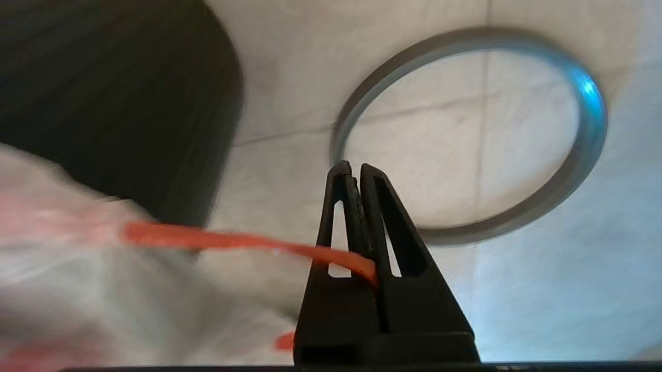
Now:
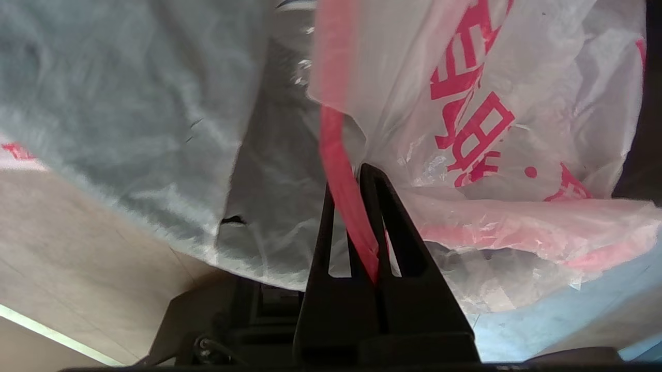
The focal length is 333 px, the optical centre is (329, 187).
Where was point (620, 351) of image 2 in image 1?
out of view
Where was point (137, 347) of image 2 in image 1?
out of view
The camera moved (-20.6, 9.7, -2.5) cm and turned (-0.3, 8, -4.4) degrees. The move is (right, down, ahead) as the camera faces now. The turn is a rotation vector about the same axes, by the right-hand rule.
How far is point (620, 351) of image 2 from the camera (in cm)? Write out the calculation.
In image 1: out of view, so can't triangulate
Depth: about 94.1 cm
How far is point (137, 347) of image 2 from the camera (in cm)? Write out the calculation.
In image 1: out of view, so can't triangulate
Depth: about 89.0 cm
